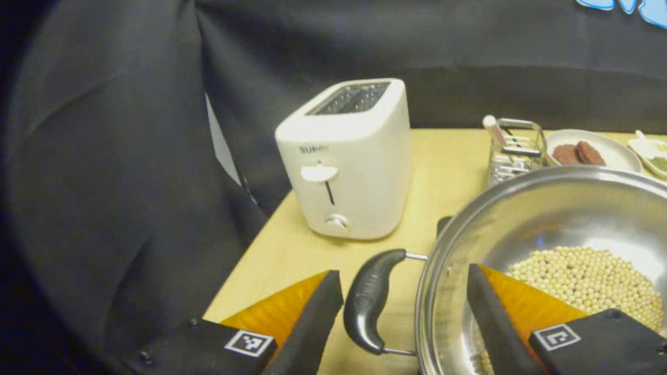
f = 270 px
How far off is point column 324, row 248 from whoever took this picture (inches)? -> 14.9
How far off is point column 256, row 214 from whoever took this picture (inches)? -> 32.4
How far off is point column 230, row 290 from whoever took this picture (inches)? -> 13.3
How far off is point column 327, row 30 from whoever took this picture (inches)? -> 19.6
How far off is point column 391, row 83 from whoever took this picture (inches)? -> 15.1
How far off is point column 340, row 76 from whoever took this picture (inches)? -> 22.3
